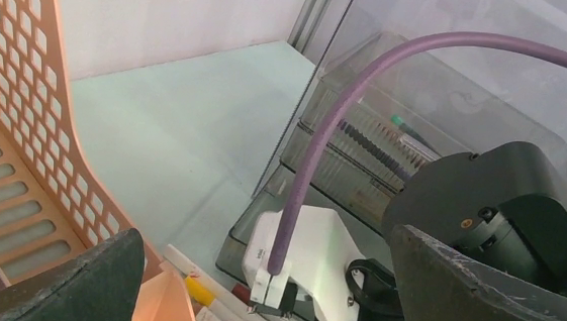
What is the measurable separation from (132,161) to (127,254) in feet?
1.083

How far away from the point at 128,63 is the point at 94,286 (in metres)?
0.496

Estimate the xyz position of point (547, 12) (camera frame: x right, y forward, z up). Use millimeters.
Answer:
(309, 525, 173)

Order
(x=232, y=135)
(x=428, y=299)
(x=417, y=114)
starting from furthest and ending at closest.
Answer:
(x=232, y=135)
(x=417, y=114)
(x=428, y=299)

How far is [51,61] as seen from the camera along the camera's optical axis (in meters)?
0.286

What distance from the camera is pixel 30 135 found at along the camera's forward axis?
0.352m

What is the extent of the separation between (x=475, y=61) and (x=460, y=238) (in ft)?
1.400

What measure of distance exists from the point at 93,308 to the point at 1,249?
0.280m

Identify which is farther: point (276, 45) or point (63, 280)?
point (276, 45)

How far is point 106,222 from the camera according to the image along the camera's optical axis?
0.308 meters

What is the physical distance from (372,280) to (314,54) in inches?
23.50

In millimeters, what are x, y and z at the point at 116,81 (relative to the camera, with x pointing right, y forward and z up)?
(-201, 520, 95)

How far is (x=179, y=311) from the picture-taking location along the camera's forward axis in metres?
0.279

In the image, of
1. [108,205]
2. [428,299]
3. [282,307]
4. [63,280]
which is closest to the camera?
[63,280]

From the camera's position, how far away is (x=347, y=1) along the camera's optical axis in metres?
0.740

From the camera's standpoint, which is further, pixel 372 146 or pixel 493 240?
pixel 372 146

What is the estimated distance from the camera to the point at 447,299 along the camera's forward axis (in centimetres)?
10.3

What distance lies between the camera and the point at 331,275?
0.229m

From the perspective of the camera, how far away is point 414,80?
0.477 metres

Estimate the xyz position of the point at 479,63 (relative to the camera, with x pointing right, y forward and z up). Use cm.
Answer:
(23.3, 52.9, 11.5)

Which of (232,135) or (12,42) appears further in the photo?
(232,135)

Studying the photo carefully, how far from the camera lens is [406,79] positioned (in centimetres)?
47.7

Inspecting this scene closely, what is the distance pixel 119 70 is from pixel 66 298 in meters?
0.511
